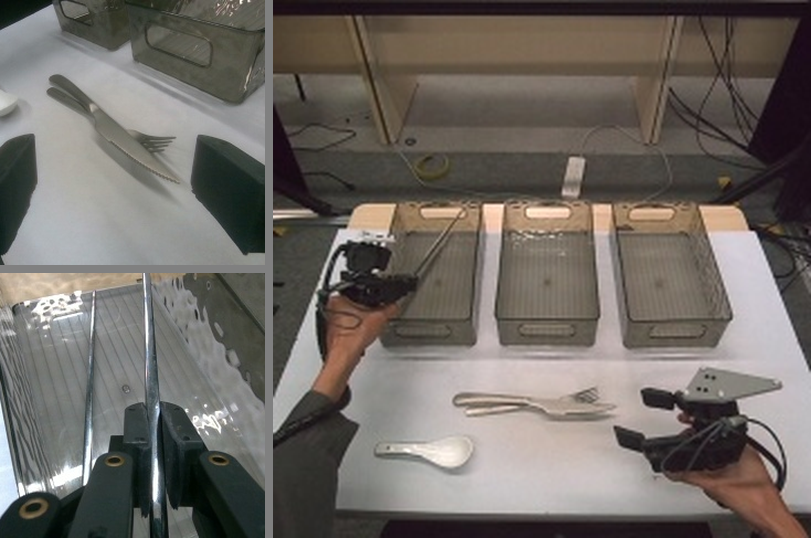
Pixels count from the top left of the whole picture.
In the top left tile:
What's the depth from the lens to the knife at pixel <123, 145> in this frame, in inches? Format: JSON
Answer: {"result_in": 8}
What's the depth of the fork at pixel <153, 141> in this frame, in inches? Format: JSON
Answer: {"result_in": 9}
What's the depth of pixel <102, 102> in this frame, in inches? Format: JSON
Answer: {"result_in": 11}
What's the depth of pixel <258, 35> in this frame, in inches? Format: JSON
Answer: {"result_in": 8}
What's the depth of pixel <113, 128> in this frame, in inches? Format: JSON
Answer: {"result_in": 9}
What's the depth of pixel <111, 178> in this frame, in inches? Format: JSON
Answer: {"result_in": 8}
